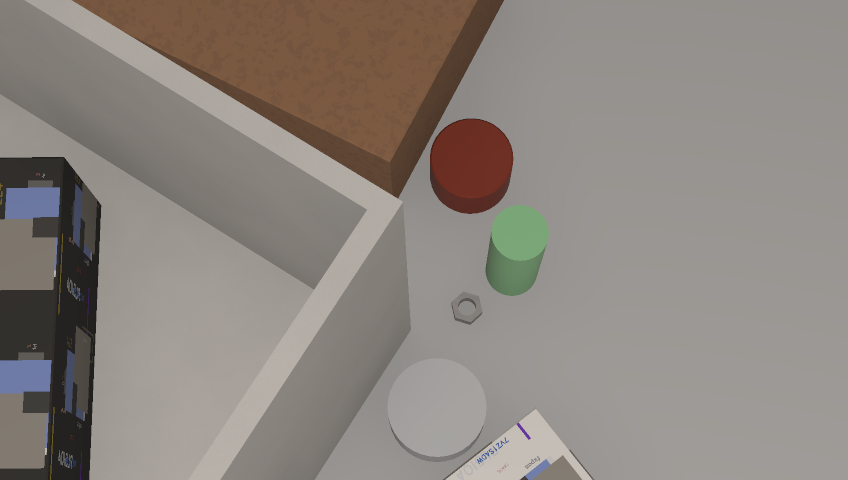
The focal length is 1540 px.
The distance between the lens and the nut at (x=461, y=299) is 28 inches.
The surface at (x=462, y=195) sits 27 inches from the camera.
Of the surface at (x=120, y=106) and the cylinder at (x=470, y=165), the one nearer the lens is the surface at (x=120, y=106).
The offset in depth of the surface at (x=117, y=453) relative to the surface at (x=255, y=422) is 8 inches.
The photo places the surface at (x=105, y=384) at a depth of 28 inches.
